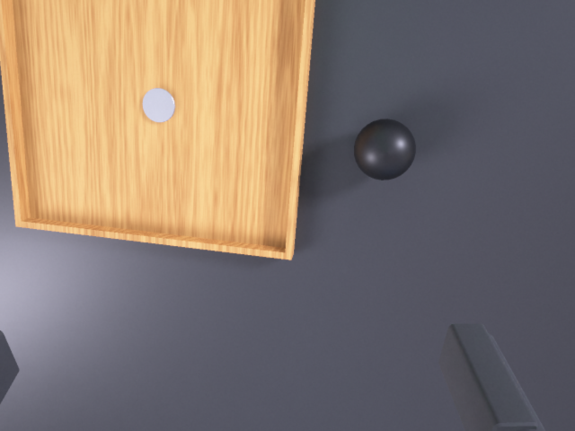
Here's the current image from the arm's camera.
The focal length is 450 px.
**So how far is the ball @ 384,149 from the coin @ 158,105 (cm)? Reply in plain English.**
Measured point to point, the ball @ 384,149 and the coin @ 158,105 are 16.3 centimetres apart.

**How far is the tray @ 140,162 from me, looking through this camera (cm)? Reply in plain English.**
The depth of the tray @ 140,162 is 33.9 centimetres.

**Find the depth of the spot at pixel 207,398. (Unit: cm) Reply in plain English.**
Measured from the camera, the spot at pixel 207,398 is 39.1 centimetres away.

